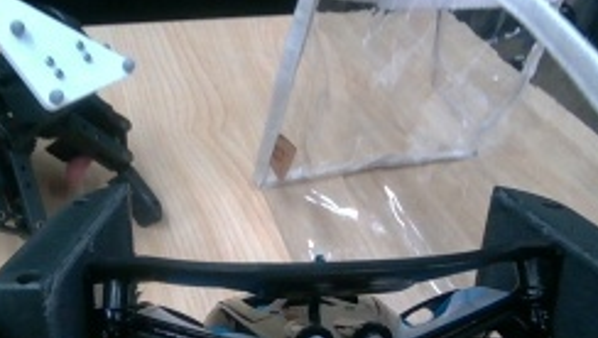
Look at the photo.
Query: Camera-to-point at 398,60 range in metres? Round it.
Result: 0.38 m.
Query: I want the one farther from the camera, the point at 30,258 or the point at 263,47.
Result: The point at 263,47.
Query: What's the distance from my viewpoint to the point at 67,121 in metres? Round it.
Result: 0.32 m.
